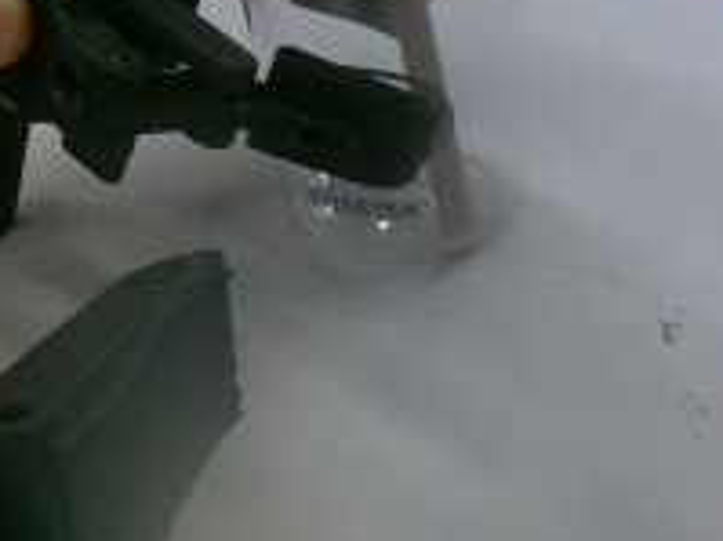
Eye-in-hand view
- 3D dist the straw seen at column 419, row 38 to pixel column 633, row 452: 100 millimetres
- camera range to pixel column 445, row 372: 191 millimetres
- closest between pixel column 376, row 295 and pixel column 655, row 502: pixel column 655, row 502
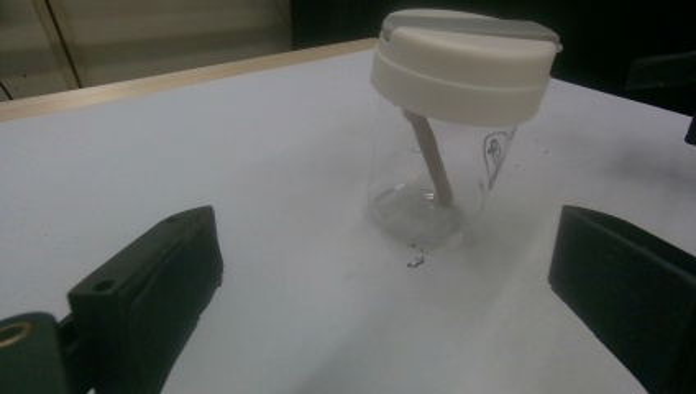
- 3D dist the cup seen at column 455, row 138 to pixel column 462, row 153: 10 millimetres
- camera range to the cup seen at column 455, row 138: 162 millimetres
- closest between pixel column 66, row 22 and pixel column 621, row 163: pixel column 621, row 163
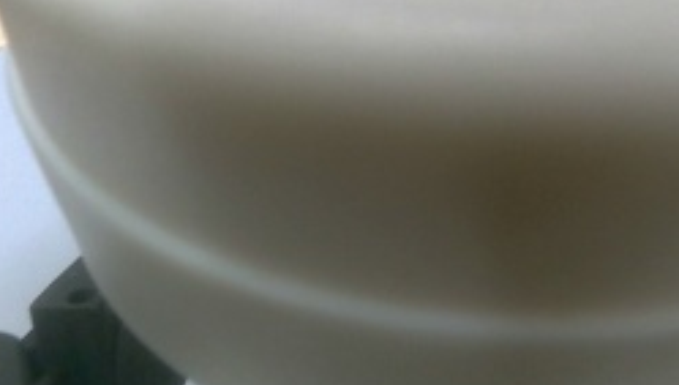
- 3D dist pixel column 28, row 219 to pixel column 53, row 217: 8 millimetres
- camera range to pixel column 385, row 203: 45 millimetres
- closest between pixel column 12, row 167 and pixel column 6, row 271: pixel column 6, row 271
